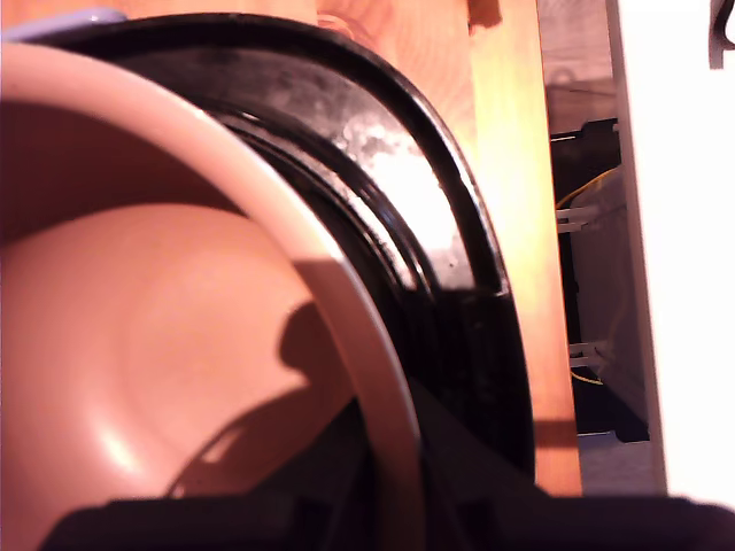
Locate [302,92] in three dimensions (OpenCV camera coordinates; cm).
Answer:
(-2.1, -5.5, 15.7)

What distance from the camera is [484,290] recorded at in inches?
5.75

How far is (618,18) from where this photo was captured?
0.962 feet

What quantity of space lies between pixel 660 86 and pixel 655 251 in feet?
0.301

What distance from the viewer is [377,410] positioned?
9.5 cm

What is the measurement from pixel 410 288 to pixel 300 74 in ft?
0.239

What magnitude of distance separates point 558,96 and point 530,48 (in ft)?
2.396

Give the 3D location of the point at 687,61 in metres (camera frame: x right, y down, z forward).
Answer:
(0.174, -0.117, 0.287)

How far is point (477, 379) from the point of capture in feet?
0.472

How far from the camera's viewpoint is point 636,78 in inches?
11.43

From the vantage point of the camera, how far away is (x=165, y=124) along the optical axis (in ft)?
0.293

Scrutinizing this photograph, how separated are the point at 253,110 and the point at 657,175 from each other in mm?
235

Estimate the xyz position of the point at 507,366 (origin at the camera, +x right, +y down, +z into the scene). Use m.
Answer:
(0.037, 0.025, 0.142)

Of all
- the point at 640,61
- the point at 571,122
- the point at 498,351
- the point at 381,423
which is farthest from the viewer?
the point at 571,122

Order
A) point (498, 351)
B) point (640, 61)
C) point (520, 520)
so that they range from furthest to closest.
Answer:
1. point (640, 61)
2. point (498, 351)
3. point (520, 520)

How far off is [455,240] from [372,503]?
7.6 cm

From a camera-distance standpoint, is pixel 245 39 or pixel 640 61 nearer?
pixel 245 39

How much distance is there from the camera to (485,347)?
5.65 inches

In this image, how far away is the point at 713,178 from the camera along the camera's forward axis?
0.287 m

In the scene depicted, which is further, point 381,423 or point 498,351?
point 498,351

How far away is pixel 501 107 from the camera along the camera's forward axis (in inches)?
12.19

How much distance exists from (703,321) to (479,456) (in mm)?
258
